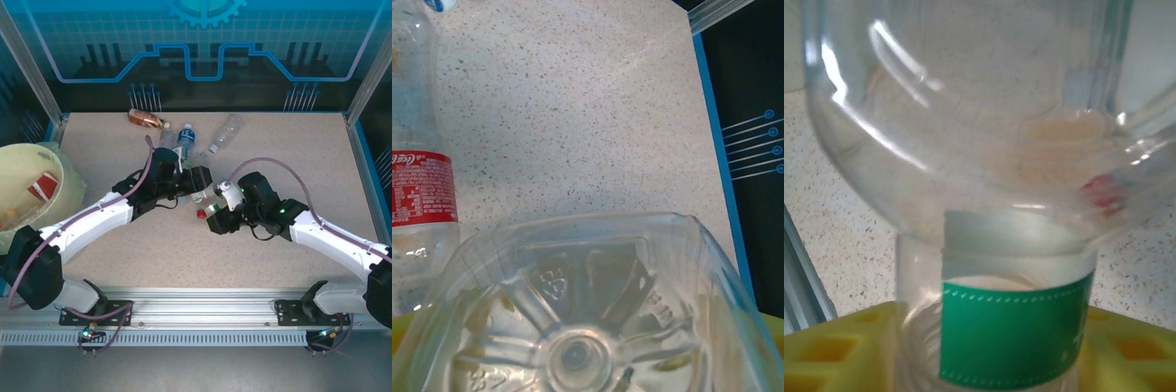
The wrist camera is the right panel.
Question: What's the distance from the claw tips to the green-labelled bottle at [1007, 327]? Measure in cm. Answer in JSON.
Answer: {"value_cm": 4}

